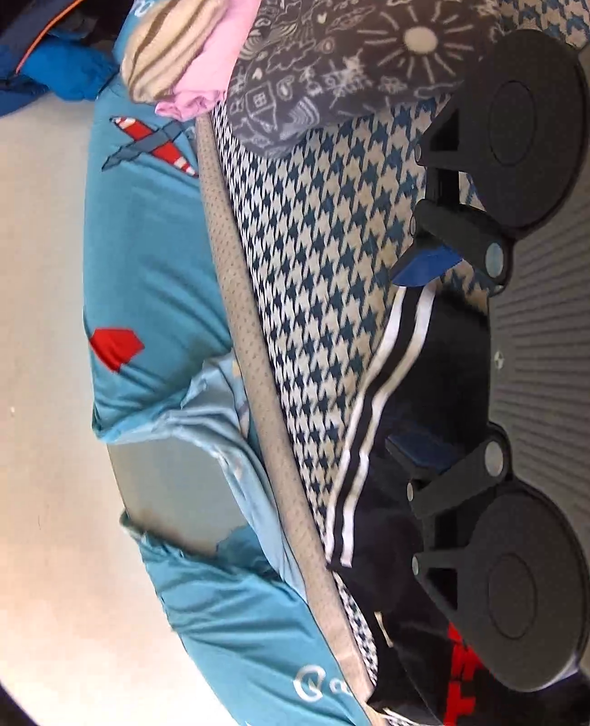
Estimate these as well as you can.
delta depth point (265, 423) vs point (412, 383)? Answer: 116mm
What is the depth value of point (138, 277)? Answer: 333mm
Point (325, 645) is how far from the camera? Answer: 303mm
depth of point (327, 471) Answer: 285mm
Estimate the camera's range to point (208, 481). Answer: 317mm
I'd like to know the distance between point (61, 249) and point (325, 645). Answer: 624mm
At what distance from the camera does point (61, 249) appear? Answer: 356mm
